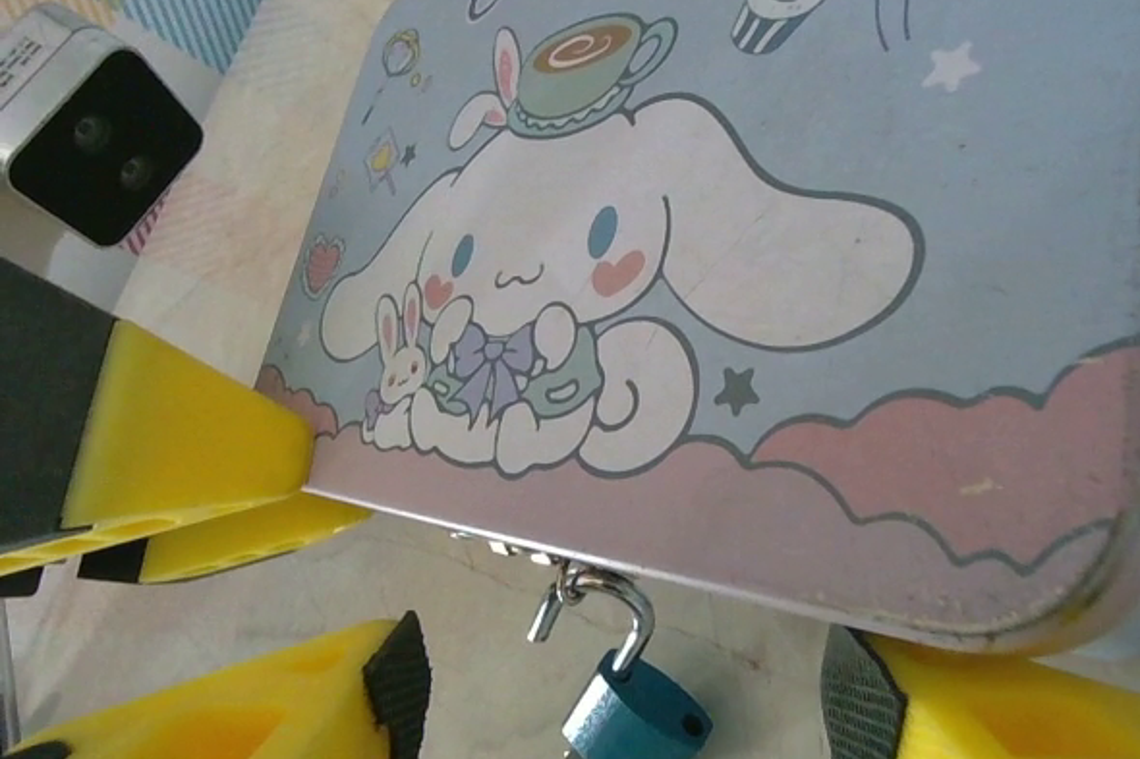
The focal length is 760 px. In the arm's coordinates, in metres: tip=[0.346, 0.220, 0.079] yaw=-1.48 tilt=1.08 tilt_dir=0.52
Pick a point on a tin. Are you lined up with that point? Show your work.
Tin: pixel (814, 194)
Going straight down, the gripper lands at: (621, 657)
Error right in the image: about 0.036 m
Error up in the image: about 0.045 m
Image right, in the arm's axes = (cos(yaw), sin(yaw)) = (cos(-1.48), sin(-1.48)) = (0.091, -0.996)
Image up, in the arm's axes = (-sin(yaw), cos(yaw)) = (0.996, 0.091)
Move = error right * image right + error up * image up = 0.036 * (0.091, -0.996) + 0.045 * (0.996, 0.091) = (0.048, -0.032) m
New position = tip + move = (0.346, 0.220) + (0.048, -0.032) = (0.394, 0.188) m
Length of the move = sqrt(0.048^2 + (-0.032)^2) = 0.058 m
Lined up (within 0.02 m)? 0.058 >= 0.02, so no
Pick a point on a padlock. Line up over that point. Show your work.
Padlock: pixel (638, 719)
Going straight down, the gripper lands at: (621, 657)
Error right in the image: about -0.036 m, after correcting for the viewing angle (in raw pixels, the point is right of the landing spot)
Error up in the image: about -0.005 m
Image right, in the arm's axes = (cos(yaw), sin(yaw)) = (cos(-1.48), sin(-1.48)) = (0.091, -0.996)
Image up, in the arm's axes = (-sin(yaw), cos(yaw)) = (0.996, 0.091)
Move = error right * image right + error up * image up = -0.036 * (0.091, -0.996) + (-0.005) * (0.996, 0.091) = (-0.008, 0.035) m
New position = tip + move = (0.346, 0.220) + (-0.008, 0.035) = (0.338, 0.255) m
Length of the move = sqrt((-0.008)^2 + 0.035^2) = 0.036 m
Lined up before moving (within 0.02 m)? 0.036 >= 0.02, so no
